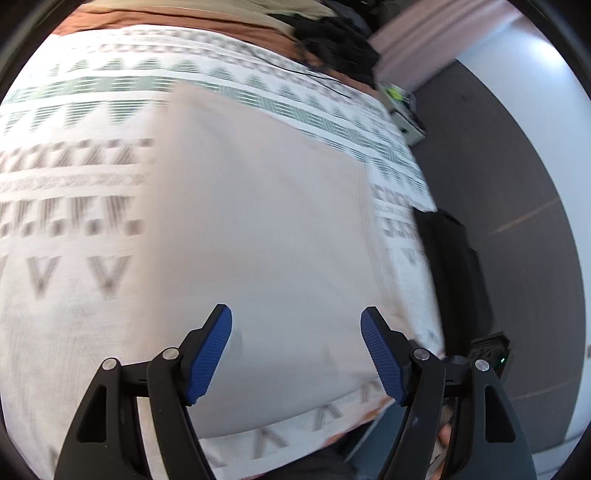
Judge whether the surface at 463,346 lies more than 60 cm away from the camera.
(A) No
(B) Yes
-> A
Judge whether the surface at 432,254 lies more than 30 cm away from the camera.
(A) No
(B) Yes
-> B
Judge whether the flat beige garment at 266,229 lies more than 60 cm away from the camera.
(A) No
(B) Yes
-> A
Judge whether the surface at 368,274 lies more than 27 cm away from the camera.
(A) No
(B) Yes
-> B
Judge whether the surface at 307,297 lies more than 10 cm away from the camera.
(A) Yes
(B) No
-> A
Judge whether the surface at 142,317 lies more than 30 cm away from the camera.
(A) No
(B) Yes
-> A
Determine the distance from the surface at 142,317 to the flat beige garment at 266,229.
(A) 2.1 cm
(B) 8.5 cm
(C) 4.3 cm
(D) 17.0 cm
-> D
